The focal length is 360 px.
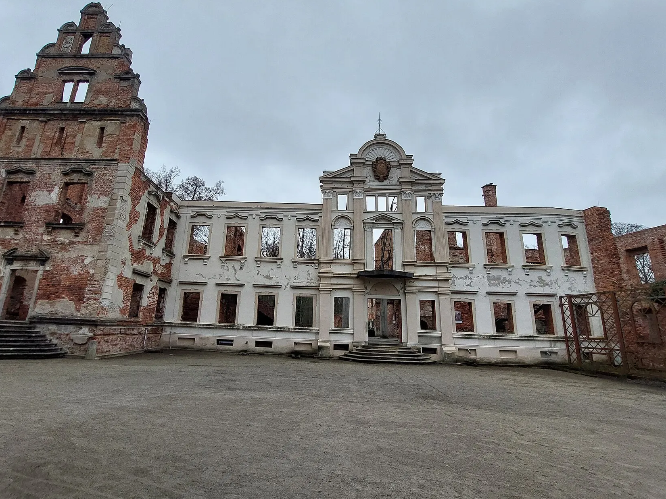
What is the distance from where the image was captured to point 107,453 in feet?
13.3

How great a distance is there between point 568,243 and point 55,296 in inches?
1001

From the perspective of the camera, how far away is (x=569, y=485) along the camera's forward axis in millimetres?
4211

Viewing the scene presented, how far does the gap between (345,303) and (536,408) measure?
11416 mm

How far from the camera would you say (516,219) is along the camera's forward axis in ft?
67.2

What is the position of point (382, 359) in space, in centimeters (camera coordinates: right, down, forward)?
(219, 506, 1718)

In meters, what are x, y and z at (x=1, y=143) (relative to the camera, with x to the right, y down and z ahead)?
(-15.46, -4.91, 15.15)

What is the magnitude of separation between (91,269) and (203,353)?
6498mm

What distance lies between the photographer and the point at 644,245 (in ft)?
74.0

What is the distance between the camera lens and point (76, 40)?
16.9 metres

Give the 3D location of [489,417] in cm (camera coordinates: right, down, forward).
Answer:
(287, 311, 713)

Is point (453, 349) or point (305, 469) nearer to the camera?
point (305, 469)

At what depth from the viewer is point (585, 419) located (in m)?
7.45

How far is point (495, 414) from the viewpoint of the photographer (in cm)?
745

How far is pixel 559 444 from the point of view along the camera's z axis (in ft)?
18.7

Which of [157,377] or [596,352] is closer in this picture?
[157,377]

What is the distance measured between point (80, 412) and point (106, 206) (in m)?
11.4

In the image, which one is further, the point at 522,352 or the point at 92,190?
the point at 522,352

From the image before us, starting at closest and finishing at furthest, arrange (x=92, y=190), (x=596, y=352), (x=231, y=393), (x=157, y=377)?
(x=231, y=393) → (x=157, y=377) → (x=92, y=190) → (x=596, y=352)

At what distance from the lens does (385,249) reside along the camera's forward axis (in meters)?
23.8

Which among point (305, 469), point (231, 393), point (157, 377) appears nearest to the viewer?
point (305, 469)

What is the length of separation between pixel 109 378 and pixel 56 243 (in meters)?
8.44

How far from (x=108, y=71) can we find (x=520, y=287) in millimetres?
23726
